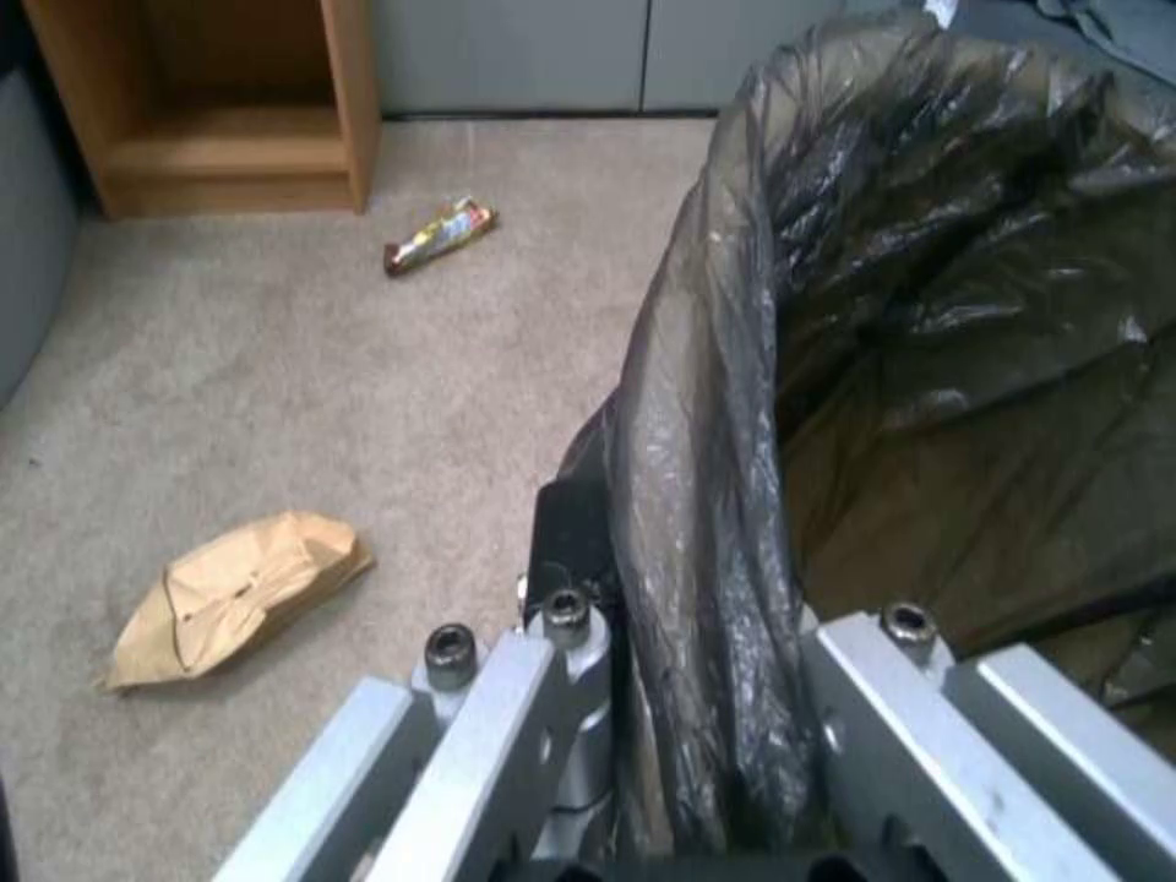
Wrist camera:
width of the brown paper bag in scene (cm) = 9.7
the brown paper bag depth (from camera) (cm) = 52.4
